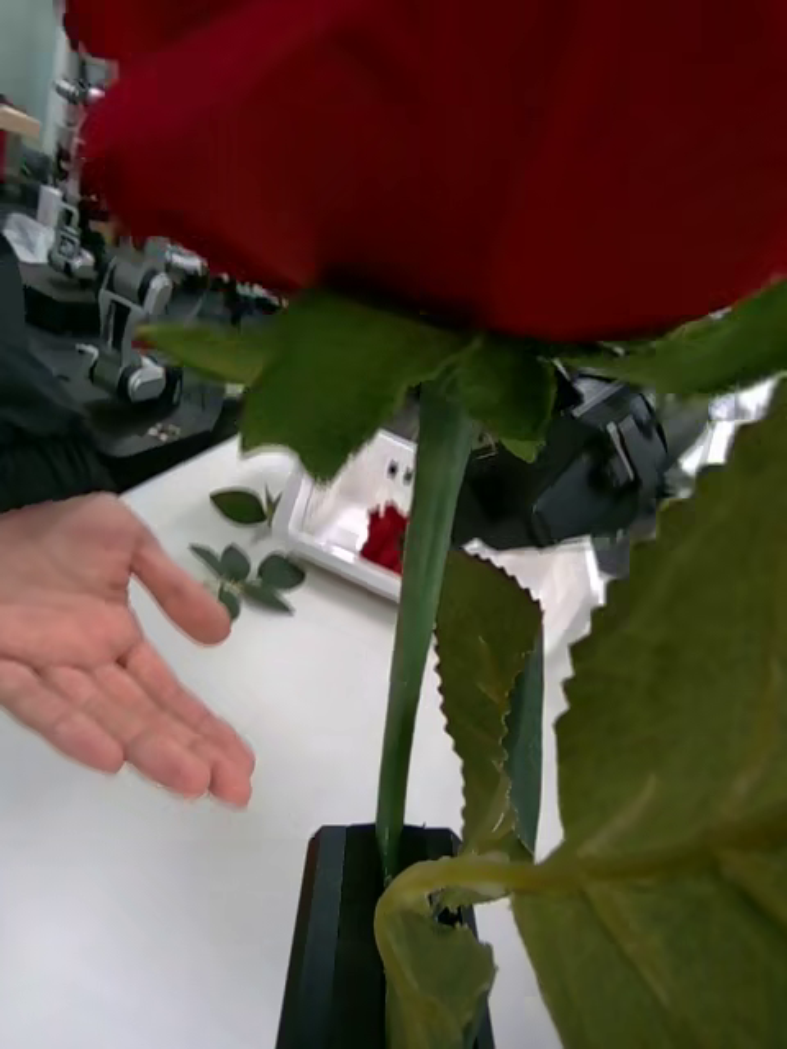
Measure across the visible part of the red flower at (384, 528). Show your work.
Actual size ≈ 7.1 cm
Endpoints: (380, 565), (388, 505)
Apparent size = √((388 - 380)² + (565 - 505)²) = 61 px
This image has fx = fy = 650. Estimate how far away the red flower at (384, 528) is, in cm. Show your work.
Distance from the camera = focal length × actual size / apparent size = 650 × 7.1 / 61 = 75.7 cm
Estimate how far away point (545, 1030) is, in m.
0.38
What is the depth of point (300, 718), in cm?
52.9
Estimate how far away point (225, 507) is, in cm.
78.2
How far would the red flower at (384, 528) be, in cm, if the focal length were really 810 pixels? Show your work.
Distance from the camera = focal length × actual size / apparent size = 810 × 7.1 / 61 = 94.3 cm
